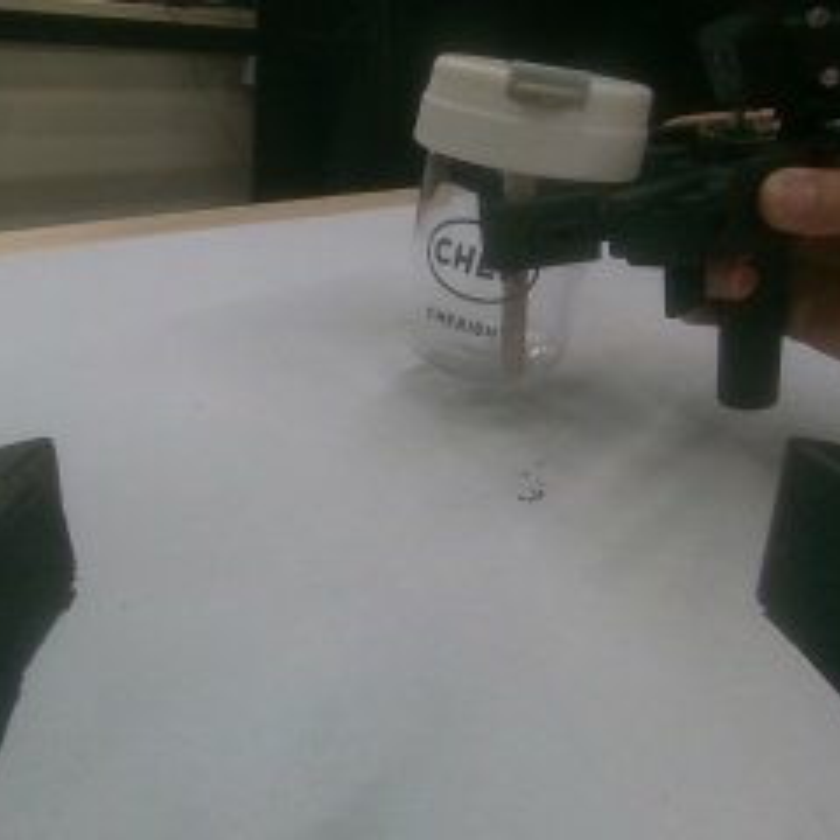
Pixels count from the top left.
1. Length of the white lid?
approx. 7.7 cm
